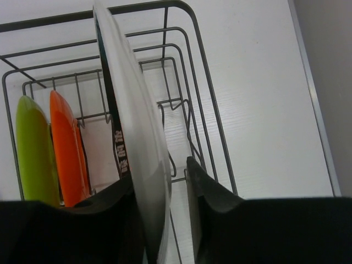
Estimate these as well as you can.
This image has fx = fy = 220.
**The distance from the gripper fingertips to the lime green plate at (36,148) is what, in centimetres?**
11.5

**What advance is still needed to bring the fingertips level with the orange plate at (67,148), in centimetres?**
2.2

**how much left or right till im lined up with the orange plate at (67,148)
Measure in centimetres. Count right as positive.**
-8.3

